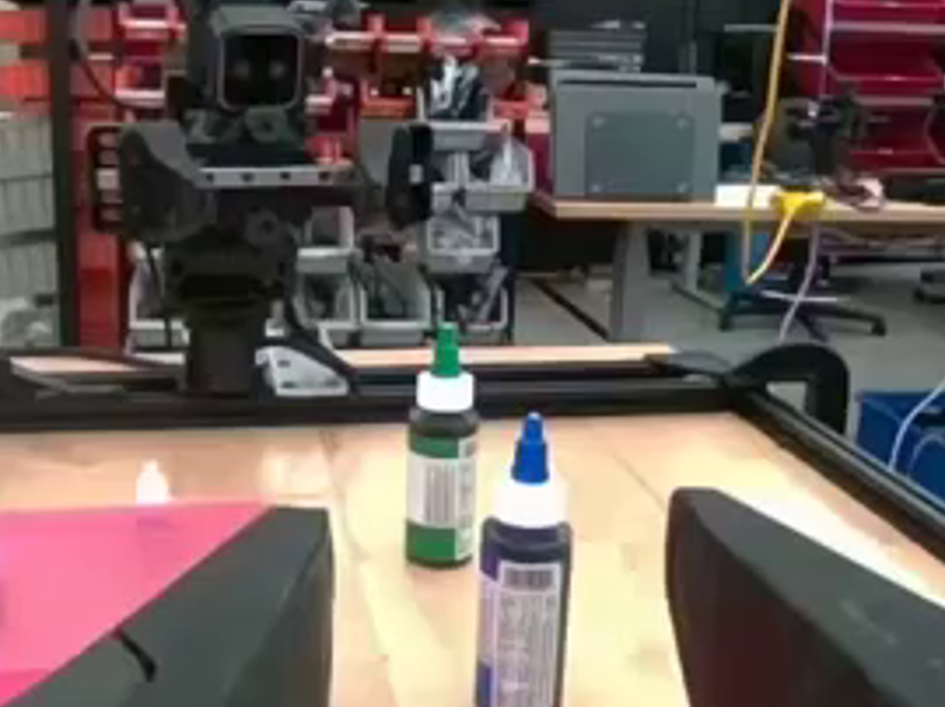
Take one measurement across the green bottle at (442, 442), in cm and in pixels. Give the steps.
Physical size ~ 11.7 cm
Edge pixels: (442, 327), (442, 565)
Apparent size = 565 - 327 = 238 px
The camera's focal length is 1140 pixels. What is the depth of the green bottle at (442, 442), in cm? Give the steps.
Distance = focal length * physical size / apparent size = 1140 * 11.7 / 238 = 56.0 cm
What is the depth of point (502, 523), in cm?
42.3
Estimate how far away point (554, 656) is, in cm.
43.4
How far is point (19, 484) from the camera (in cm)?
64.8
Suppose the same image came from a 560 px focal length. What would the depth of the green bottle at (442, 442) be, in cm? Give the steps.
Distance = focal length * physical size / apparent size = 560 * 11.7 / 238 = 27.5 cm
